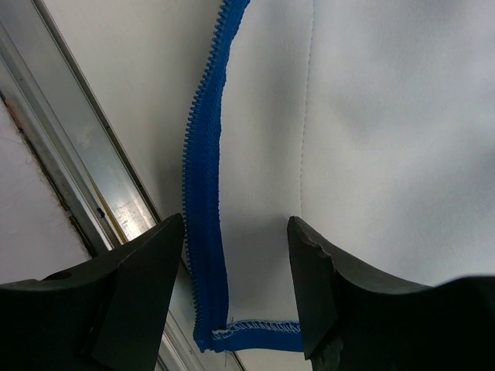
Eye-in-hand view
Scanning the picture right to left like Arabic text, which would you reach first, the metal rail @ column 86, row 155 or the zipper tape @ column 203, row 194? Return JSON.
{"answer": "the zipper tape"}
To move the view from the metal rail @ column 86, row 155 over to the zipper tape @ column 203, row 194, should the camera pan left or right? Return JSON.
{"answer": "right"}
